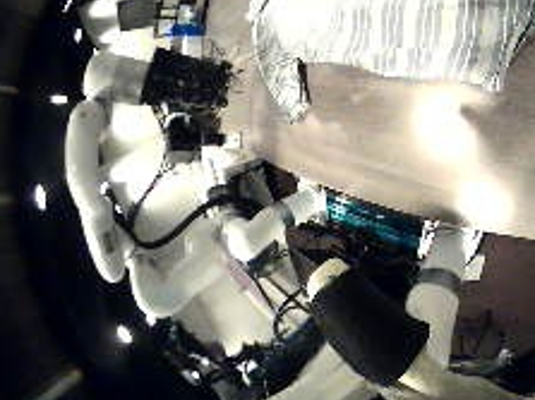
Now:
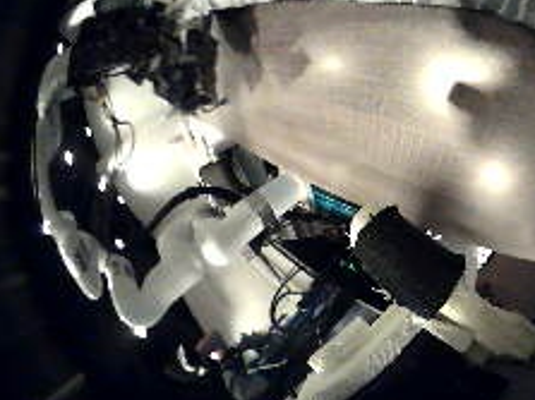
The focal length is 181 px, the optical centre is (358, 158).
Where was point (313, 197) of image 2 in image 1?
[326, 211]
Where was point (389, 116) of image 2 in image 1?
[394, 135]
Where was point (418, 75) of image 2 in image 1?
[410, 111]
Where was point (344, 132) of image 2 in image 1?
[363, 147]
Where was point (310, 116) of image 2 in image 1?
[340, 137]
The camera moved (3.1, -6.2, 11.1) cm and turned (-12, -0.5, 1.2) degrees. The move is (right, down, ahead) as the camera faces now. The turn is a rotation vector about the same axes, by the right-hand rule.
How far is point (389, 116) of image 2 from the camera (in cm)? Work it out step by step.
In image 1: (394, 135)
Lens distortion: small
Without the rotation = (394, 135) rotated by (12, 0.5, -1.2) degrees = (397, 94)
Parallax in y = 94 − 116 = -22 px
Pixels from centre = 94 − 158 = -64 px
Depth = (focal length × move down − pixels from centre × move ahead) / parallax = (181 × (-6.2) − (-64) × 11.1) / (-22) = (-1122.2 − (-710.4)) / (-22) = -411.8 / (-22) = 18.7 cm
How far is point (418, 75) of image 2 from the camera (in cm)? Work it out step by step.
In image 1: (410, 111)
Lens distortion: too large to triangulate
Depth by eye ≈ 15.0 cm
